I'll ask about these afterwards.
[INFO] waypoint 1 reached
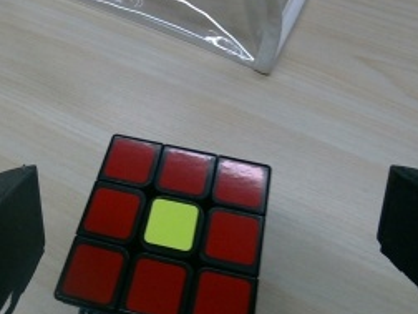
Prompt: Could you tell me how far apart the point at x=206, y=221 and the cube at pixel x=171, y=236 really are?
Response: 1.2 centimetres

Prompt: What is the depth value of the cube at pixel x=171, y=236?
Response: 10.9 centimetres

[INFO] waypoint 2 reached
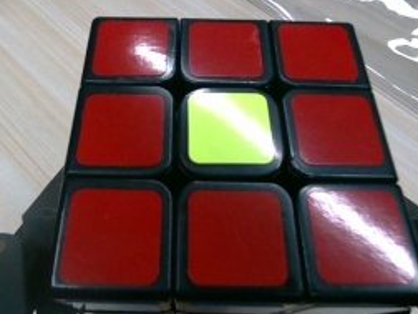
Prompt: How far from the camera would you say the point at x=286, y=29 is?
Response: 6.9 centimetres

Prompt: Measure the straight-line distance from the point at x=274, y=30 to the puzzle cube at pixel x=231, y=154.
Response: 2.8 centimetres

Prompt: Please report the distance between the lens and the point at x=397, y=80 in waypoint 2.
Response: 19.1 centimetres

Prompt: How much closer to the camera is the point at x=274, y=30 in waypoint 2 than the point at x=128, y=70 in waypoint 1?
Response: 14.1 centimetres

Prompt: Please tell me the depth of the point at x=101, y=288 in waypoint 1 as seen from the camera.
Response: 10.1 centimetres

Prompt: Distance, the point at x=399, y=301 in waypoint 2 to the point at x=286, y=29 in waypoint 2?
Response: 4.9 centimetres

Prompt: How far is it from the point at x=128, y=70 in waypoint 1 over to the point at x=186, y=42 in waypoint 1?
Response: 4.2 centimetres

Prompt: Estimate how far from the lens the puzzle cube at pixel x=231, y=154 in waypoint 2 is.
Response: 5.7 centimetres

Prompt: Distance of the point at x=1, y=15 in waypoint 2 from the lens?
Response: 19.4 centimetres

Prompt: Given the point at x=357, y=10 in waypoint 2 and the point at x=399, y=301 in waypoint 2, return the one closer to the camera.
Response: The point at x=399, y=301 in waypoint 2

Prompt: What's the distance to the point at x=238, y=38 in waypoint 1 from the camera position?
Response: 22.8 centimetres

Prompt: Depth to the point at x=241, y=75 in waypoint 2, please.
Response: 6.4 centimetres

